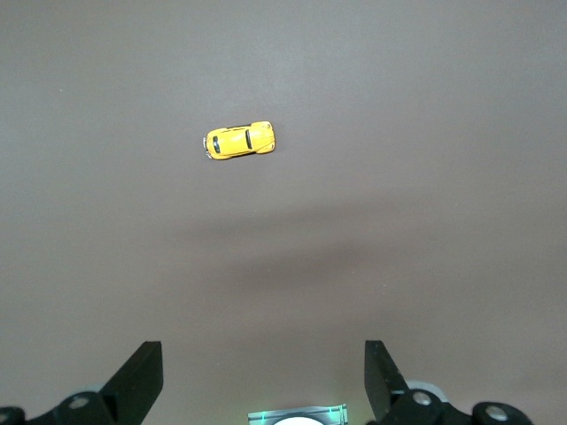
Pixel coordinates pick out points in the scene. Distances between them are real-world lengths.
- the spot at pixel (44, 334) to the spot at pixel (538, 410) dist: 95.4cm
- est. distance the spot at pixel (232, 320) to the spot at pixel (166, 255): 16.5cm
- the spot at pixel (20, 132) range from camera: 53.7cm
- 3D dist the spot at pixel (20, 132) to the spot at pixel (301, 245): 48.4cm
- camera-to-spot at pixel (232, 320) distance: 61.9cm
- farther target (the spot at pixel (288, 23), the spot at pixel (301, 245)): the spot at pixel (301, 245)
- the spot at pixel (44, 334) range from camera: 62.4cm
